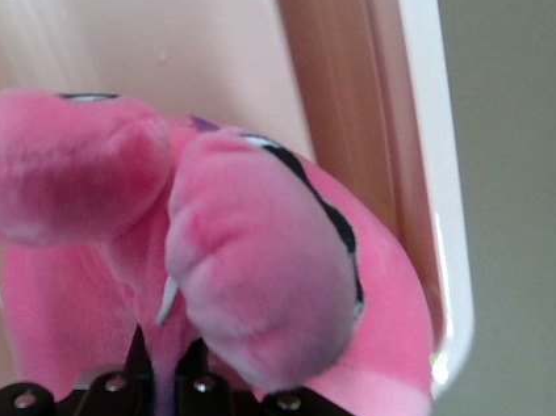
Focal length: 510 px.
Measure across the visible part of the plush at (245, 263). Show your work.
True size: about 12.9 cm
Opposite edges: (1, 290), (401, 246)
Size in the image = sqrt((401 - 1)^2 + (290 - 246)^2) = 402 px
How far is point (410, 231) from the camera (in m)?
0.215
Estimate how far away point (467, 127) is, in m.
0.321
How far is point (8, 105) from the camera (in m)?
0.129
